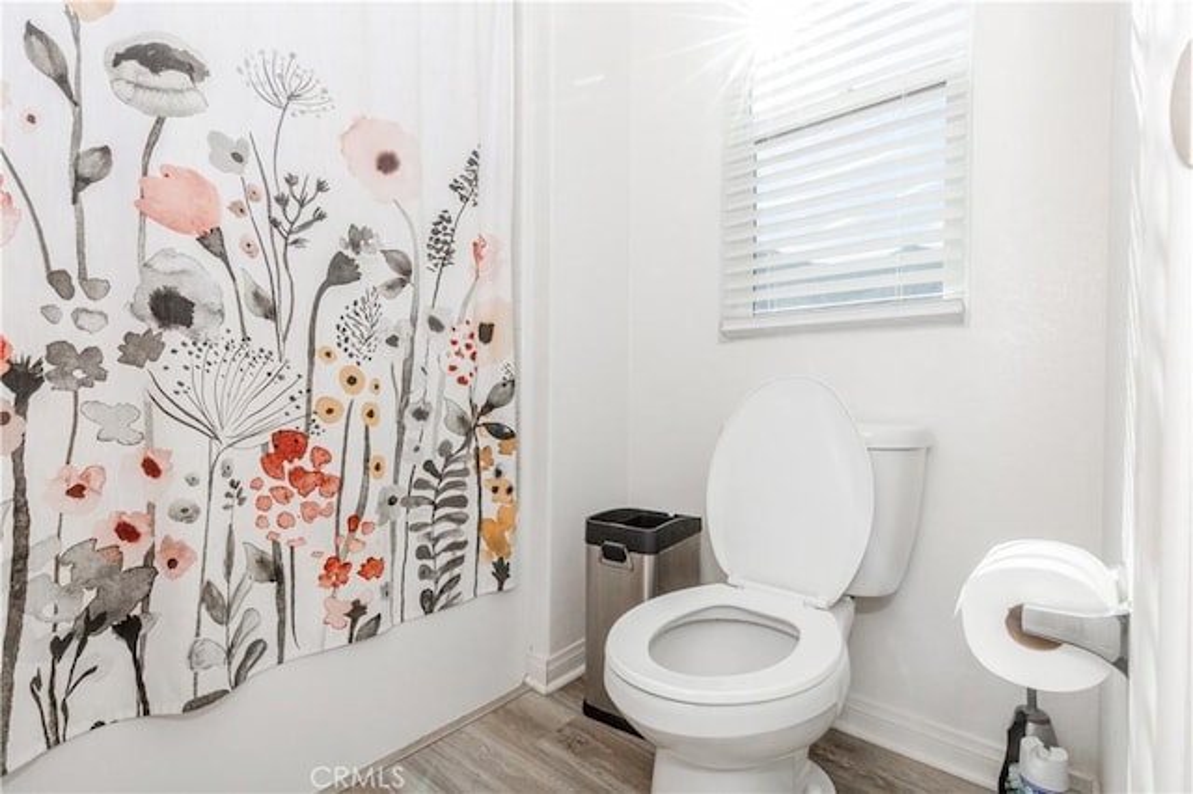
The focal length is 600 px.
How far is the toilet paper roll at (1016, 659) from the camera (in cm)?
42.8
